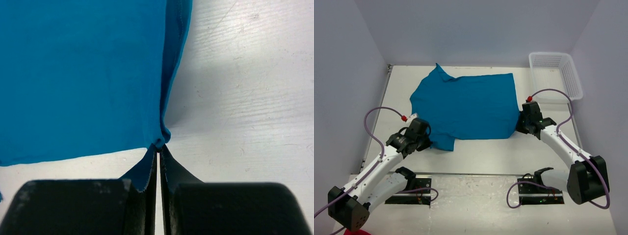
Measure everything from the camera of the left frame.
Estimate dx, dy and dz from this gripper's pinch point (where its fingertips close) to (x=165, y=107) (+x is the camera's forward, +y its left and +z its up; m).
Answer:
(0.055, -0.006, 0.032)

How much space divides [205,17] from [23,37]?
0.21 m

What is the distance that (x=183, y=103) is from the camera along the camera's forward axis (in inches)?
7.94

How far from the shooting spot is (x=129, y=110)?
0.22 m

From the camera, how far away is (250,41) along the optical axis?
170 mm

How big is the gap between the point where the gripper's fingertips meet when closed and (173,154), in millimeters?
77

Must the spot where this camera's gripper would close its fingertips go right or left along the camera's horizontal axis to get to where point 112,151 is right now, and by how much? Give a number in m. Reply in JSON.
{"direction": "left", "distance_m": 0.059}

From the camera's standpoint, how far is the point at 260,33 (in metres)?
0.17

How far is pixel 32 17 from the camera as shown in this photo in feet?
0.70

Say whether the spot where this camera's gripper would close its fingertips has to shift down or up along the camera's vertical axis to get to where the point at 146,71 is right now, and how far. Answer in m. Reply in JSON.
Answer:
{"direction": "up", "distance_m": 0.068}

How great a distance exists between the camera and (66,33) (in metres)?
0.21

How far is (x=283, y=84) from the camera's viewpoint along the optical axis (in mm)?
174

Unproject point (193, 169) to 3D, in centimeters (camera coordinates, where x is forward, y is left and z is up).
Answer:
(22.2, -3.7, -5.6)

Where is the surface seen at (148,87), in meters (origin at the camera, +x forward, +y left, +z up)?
(0.202, 0.013, 0.035)

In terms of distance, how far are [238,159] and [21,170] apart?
0.32m

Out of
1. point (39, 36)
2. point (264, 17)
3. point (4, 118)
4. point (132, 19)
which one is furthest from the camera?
point (4, 118)

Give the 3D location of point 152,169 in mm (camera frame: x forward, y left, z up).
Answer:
(97, 4, -25)

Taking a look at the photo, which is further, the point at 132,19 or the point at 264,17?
the point at 132,19

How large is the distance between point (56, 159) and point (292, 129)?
0.955 feet

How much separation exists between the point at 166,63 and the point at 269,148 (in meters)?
0.13

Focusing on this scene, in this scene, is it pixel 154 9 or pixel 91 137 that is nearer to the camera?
pixel 154 9

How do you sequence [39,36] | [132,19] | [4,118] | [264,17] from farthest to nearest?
[4,118] > [39,36] > [132,19] > [264,17]

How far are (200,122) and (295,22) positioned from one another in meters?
0.12

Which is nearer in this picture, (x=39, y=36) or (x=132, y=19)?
(x=132, y=19)

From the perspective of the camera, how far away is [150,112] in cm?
20.8

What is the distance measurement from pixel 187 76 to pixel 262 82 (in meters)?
0.07

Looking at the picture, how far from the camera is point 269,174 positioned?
7.96 inches
